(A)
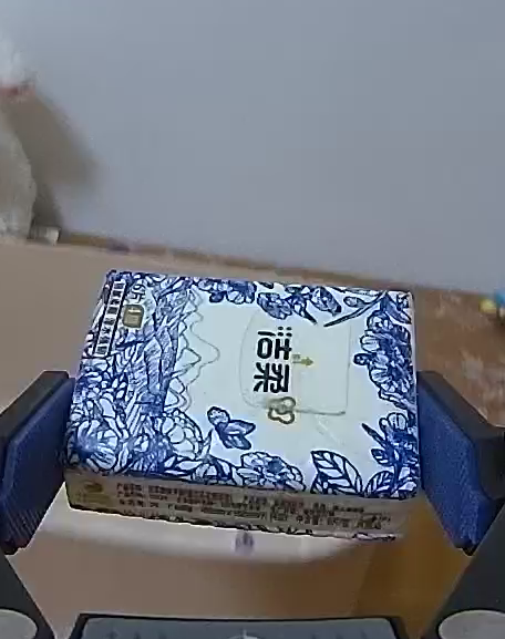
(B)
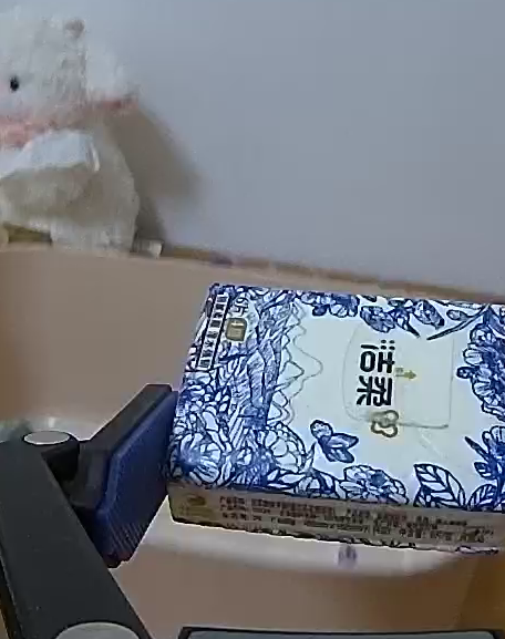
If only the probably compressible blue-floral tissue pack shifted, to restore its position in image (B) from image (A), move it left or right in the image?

right

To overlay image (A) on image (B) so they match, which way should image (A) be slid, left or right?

right

